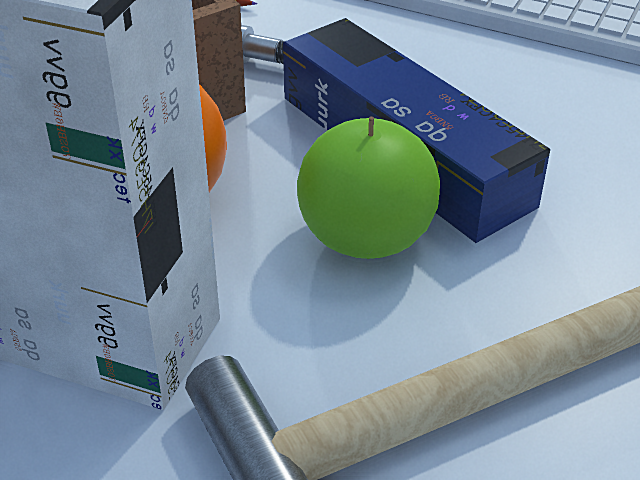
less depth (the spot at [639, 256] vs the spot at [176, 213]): The spot at [176, 213]
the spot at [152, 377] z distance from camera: 44.2 cm
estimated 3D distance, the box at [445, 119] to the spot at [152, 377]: 22.1 cm
